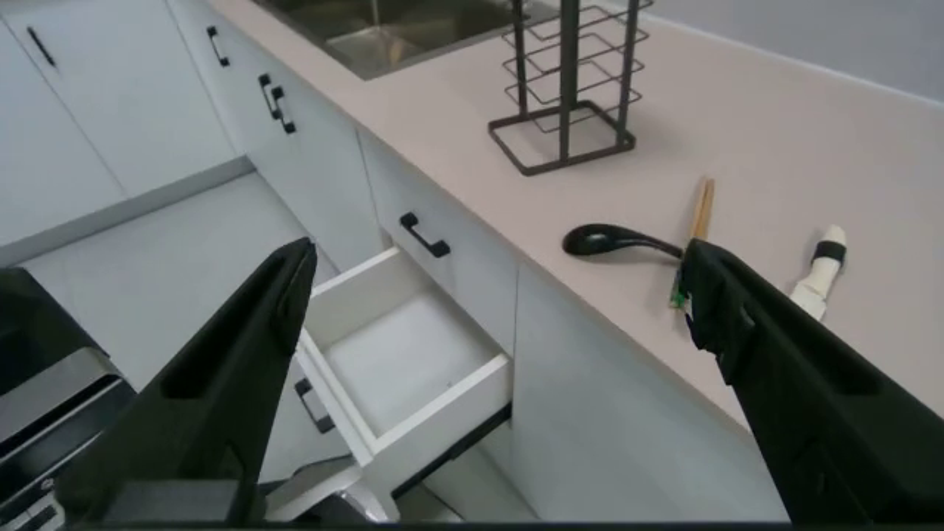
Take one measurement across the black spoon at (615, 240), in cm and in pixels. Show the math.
True span ~ 9.1 cm
Edge pixels: (564, 239), (666, 242)
Span in the image = sqrt((666 - 564)**2 + (242 - 239)**2) = 102 px
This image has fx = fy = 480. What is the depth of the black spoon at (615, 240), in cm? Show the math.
Depth = focal length * true span / span in the image = 480 * 9.1 / 102 = 42.8 cm
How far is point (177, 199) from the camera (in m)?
1.792
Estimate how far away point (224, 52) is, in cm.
132.7
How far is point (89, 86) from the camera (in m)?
1.418
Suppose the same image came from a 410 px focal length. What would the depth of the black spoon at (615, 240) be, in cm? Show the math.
Depth = focal length * true span / span in the image = 410 * 9.1 / 102 = 36.6 cm
